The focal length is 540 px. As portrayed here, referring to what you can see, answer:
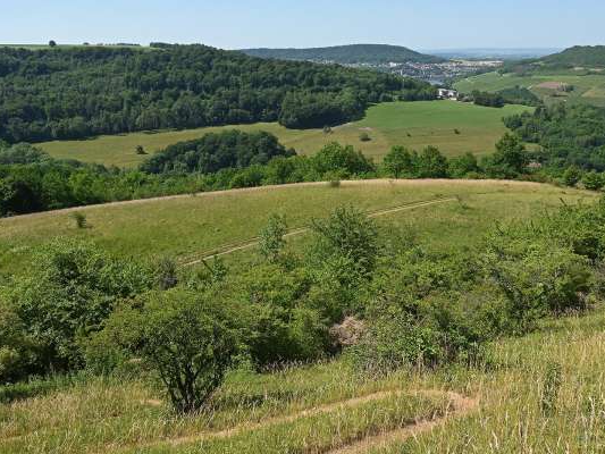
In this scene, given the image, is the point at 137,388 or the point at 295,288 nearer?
the point at 137,388

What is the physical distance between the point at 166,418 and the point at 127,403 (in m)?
4.41

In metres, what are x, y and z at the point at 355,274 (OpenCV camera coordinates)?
(3.34, 2.95, 33.75)

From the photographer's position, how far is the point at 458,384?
512 inches

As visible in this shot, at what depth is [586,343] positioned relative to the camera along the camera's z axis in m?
14.8

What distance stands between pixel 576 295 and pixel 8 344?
26927 mm

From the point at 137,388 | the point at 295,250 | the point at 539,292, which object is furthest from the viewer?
the point at 295,250

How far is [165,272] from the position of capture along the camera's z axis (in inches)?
1598

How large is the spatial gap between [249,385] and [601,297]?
20278 mm

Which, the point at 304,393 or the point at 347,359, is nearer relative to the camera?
the point at 304,393

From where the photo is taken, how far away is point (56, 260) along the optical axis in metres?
29.6

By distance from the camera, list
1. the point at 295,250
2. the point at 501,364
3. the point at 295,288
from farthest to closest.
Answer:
the point at 295,250 → the point at 295,288 → the point at 501,364

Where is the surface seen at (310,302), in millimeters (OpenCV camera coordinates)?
(415, 3893, 27872)

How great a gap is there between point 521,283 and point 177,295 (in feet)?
55.3

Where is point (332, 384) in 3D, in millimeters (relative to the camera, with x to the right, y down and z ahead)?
(821, 4360, 14978)

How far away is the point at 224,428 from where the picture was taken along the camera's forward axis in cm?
1270

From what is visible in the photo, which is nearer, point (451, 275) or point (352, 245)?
point (451, 275)

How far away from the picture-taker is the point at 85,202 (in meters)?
77.4

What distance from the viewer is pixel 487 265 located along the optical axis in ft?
89.3

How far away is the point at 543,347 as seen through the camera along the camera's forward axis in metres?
16.1

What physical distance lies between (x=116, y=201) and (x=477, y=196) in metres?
49.4

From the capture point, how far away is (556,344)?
16130 mm

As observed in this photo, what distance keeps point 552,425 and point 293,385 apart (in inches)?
389
